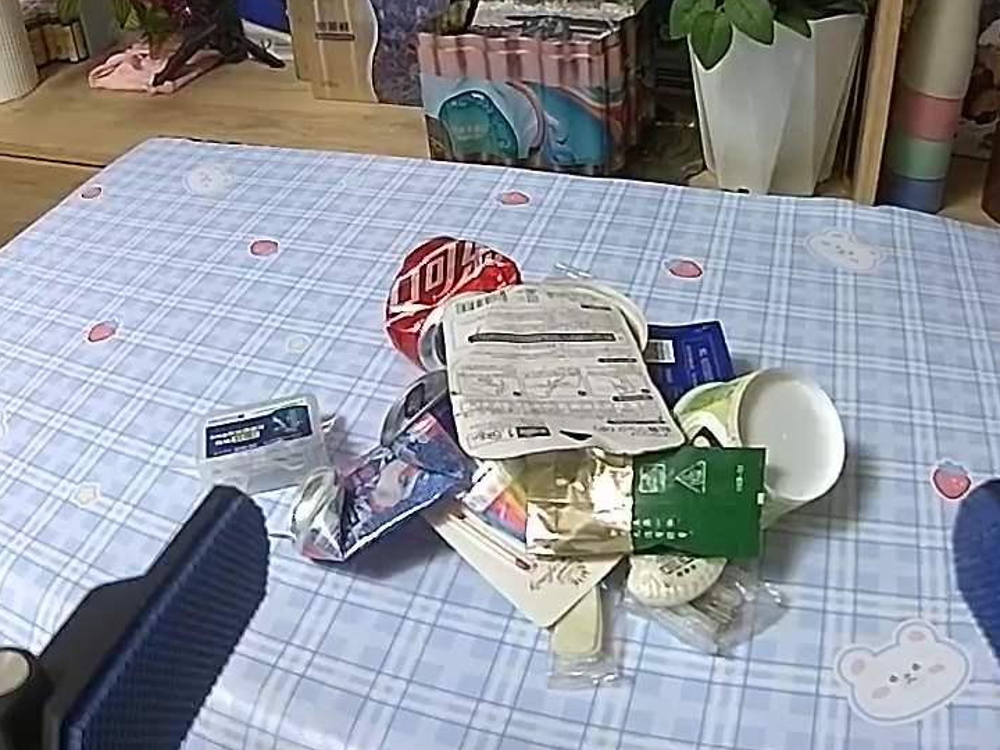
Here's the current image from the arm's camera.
[request] For the green sachet, is its width over 3.5 inches?
A: No
B: Yes
[reply] A
[request] From the camera's point of view, is the paper cup at (771, 409) or the crushed red can farther away?
A: the crushed red can
B: the paper cup
[reply] A
[request] Depth estimate for the green sachet, please.
A: 32.4 inches
B: 15.4 inches
C: 10.7 inches
D: 22.4 inches
[reply] B
